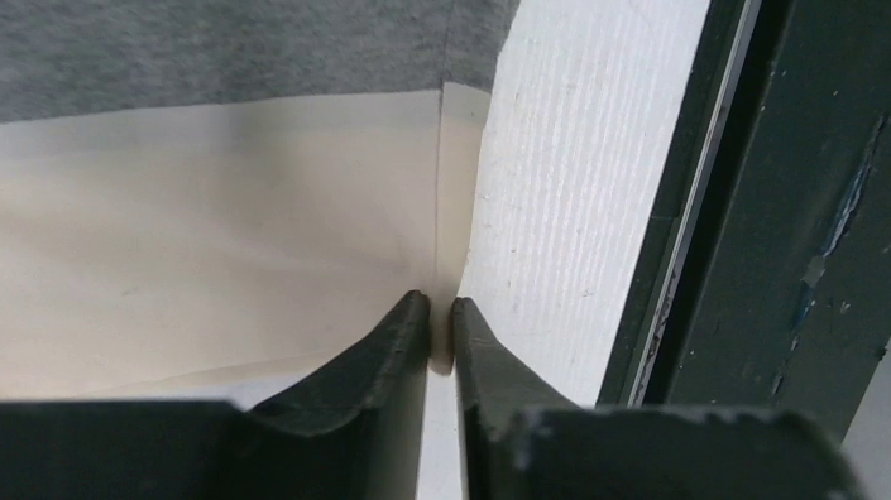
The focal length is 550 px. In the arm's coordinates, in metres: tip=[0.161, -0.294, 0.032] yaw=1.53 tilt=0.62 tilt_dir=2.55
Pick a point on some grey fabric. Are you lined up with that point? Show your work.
Grey fabric: pixel (87, 23)
Spot straight below the gripper: (418, 276)
Error right in the image ≈ -0.072 m
Error up in the image ≈ 0.072 m
Image right, in the arm's axes = (cos(yaw), sin(yaw)) = (cos(1.53), sin(1.53)) = (0.041, 0.999)
Image up, in the arm's axes = (-sin(yaw), cos(yaw)) = (-0.999, 0.041)
Move = error right · image right + error up · image up = -0.072 · (0.041, 0.999) + 0.072 · (-0.999, 0.041) = (-0.075, -0.069) m
Target = tip + move = (0.161, -0.294) + (-0.075, -0.069) = (0.086, -0.363) m
Distance to move = √((-0.075)² + (-0.069)²) = 0.102 m
Lined up (within 0.02 m)? 0.102 ≥ 0.02, so no
